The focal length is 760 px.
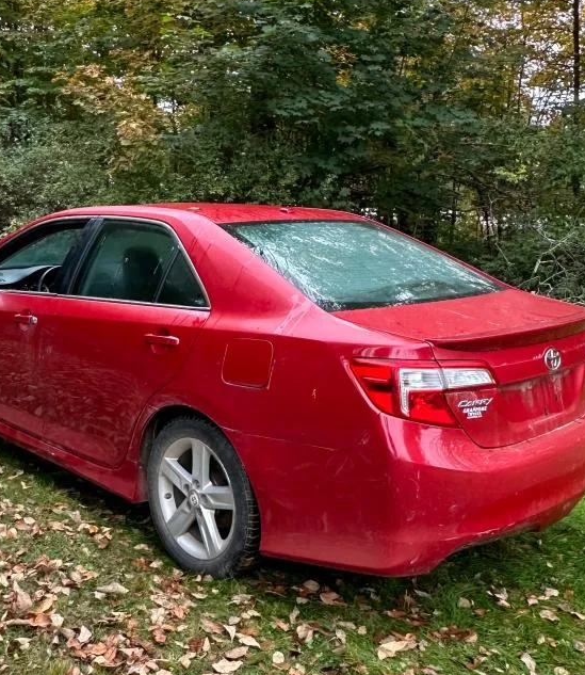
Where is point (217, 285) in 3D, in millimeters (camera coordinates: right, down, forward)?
(-308, -215, 3085)

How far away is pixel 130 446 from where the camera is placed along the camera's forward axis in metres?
3.38

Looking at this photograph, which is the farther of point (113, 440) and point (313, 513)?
point (113, 440)

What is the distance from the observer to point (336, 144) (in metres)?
9.10

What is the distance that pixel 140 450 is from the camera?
132 inches

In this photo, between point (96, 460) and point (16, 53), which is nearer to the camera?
point (96, 460)

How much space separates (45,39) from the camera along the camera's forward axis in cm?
1559

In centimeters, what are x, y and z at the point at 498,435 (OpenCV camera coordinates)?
(72, 34, 272)

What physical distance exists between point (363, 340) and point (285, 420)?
42 centimetres

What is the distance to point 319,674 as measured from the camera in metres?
2.67

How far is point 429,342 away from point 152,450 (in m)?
1.38

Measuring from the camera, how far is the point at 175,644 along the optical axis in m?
2.76

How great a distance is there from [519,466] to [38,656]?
183 cm

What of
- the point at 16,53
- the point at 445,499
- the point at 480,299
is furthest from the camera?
the point at 16,53

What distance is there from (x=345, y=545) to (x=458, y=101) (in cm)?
764

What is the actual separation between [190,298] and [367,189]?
7142 mm

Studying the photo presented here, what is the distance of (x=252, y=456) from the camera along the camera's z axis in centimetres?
286

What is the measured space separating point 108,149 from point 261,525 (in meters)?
7.84

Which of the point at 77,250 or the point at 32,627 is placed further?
the point at 77,250

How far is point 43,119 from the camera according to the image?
47.0ft

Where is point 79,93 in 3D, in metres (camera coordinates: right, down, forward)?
(-2.65, -3.04, 9.18)

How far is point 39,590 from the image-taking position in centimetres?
310

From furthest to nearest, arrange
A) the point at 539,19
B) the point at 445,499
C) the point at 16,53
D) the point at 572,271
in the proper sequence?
the point at 16,53
the point at 539,19
the point at 572,271
the point at 445,499
